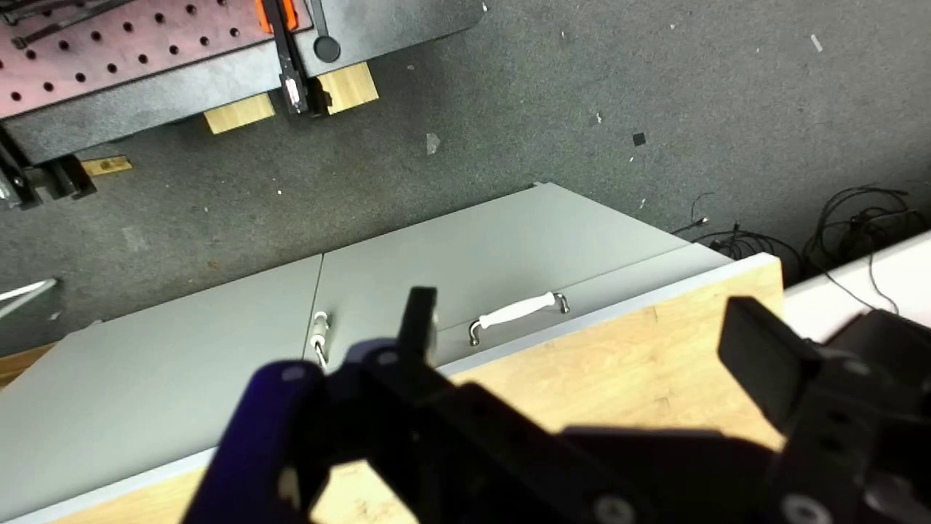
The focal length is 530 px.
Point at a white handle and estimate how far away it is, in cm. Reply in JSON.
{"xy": [518, 310], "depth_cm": 75.2}
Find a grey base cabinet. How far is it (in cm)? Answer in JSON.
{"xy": [494, 247], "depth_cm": 107.2}
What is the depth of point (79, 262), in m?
1.334
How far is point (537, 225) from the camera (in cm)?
113.4
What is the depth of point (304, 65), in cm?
52.1
